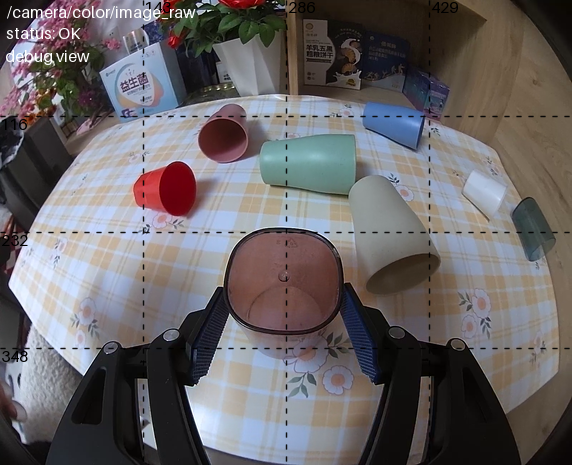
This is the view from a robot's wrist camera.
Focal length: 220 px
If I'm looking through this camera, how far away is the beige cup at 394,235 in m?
0.154

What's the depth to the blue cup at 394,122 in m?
0.296

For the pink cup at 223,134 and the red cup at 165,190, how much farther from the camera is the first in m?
0.095

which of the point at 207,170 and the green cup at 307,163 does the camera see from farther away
point at 207,170

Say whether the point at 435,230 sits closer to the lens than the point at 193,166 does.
Yes.

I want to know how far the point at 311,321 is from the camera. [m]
0.092

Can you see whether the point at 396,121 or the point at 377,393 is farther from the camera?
point at 396,121

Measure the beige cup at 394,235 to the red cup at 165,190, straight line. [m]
0.235

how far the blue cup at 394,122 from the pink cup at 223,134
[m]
0.280

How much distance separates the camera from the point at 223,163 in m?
0.309

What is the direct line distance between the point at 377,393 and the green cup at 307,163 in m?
0.234

